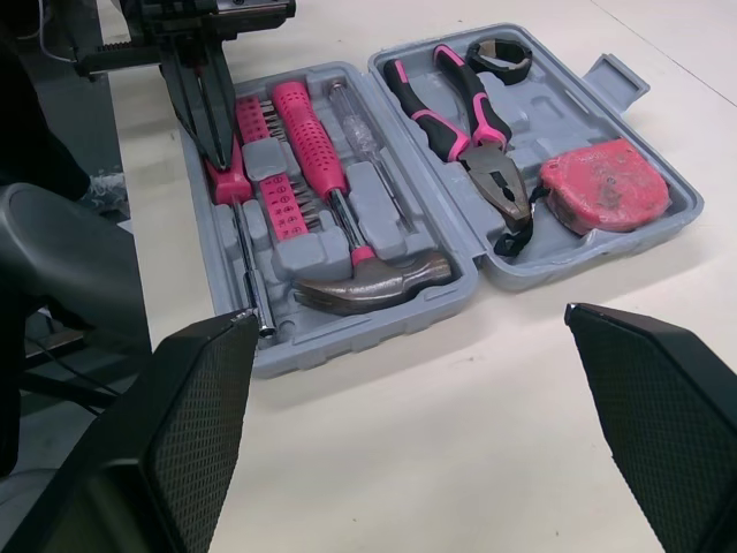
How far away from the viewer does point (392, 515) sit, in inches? From the viewpoint of this photo, point (392, 515) is 6.8 inches away.
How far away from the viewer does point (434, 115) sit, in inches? From the viewpoint of this photo, point (434, 115) is 11.0 inches away.
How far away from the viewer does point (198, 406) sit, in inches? From the viewpoint of this photo, point (198, 406) is 2.7 inches away.
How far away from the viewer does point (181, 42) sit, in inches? From the viewpoint of this photo, point (181, 42) is 9.2 inches away.
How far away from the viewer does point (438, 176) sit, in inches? From the viewpoint of this photo, point (438, 176) is 10.1 inches away.
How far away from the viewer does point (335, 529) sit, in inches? From the viewpoint of this photo, point (335, 529) is 6.7 inches away.
